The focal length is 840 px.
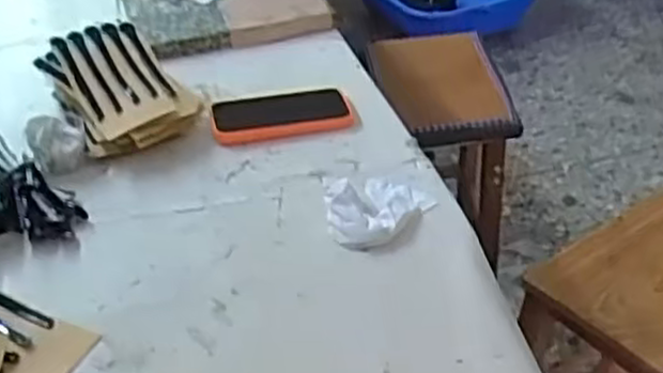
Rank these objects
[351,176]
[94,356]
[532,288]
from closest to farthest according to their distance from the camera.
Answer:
1. [94,356]
2. [351,176]
3. [532,288]

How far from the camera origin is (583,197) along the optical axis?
6.750 ft

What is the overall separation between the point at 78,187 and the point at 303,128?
26.0cm

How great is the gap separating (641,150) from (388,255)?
5.301 ft

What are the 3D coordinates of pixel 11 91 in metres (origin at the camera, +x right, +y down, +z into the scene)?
(-0.417, -0.124, 1.117)

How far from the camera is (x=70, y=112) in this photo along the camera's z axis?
99.6 centimetres

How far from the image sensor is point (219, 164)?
3.101 feet

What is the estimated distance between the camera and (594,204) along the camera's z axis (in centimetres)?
204.0

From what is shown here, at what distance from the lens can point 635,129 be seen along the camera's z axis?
2303mm

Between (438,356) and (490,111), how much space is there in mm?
1101

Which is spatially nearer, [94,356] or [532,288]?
[94,356]

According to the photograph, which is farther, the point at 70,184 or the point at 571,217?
the point at 571,217

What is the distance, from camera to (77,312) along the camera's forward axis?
2.511 ft

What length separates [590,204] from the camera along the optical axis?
2.04 metres

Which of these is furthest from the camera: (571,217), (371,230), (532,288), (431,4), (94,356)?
(431,4)

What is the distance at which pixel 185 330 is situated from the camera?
745 millimetres

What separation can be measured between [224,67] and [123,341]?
49.9 cm

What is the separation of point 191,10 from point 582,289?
666 mm

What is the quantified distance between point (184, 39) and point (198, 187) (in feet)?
1.06

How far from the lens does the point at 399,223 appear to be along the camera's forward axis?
0.83m

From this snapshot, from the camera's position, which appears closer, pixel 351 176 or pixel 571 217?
pixel 351 176

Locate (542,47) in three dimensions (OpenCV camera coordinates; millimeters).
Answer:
(709, -467, 2788)

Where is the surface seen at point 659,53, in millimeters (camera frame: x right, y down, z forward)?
(1088, -441, 2739)
